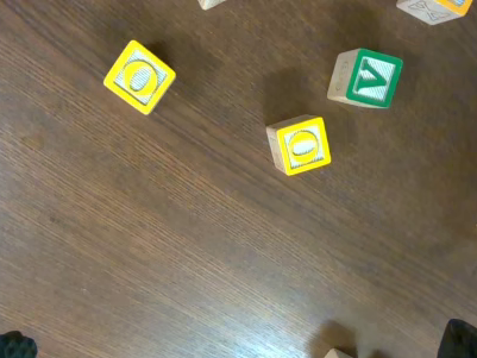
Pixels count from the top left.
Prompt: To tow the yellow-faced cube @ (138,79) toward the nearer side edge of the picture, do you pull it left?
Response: Yes.

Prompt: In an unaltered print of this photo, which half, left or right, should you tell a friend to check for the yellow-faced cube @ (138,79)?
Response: Left.

